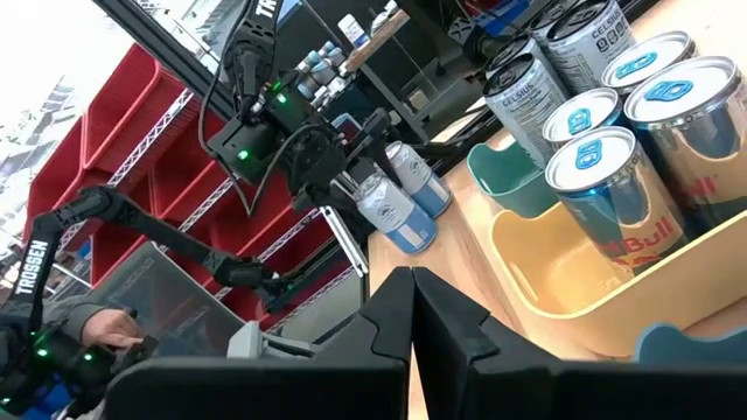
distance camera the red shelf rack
174.3 cm.
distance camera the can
51.3 cm.
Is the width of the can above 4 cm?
Yes.
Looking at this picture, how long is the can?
13.0 cm.
